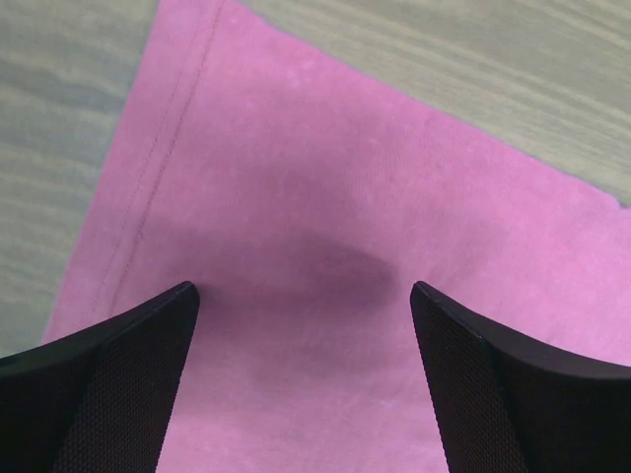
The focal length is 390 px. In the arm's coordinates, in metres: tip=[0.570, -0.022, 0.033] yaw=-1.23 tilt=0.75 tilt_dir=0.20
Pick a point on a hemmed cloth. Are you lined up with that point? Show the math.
Hemmed cloth: at (325, 246)
Going straight down, the gripper lands at: (299, 285)
Offset right in the image ≈ 0.011 m
Offset up in the image ≈ 0.015 m
Image right, in the arm's axes = (cos(yaw), sin(yaw)) = (cos(-1.23), sin(-1.23)) = (0.334, -0.942)
Image up, in the arm's axes = (-sin(yaw), cos(yaw)) = (0.942, 0.334)
Move = offset right · image right + offset up · image up = 0.011 · (0.334, -0.942) + 0.015 · (0.942, 0.334) = (0.018, -0.005) m
Target = tip + move = (0.570, -0.022) + (0.018, -0.005) = (0.588, -0.027) m
Distance to move = √(0.018² + (-0.005)²) = 0.019 m
Lined up (within 0.02 m)? 0.019 < 0.02, so yes
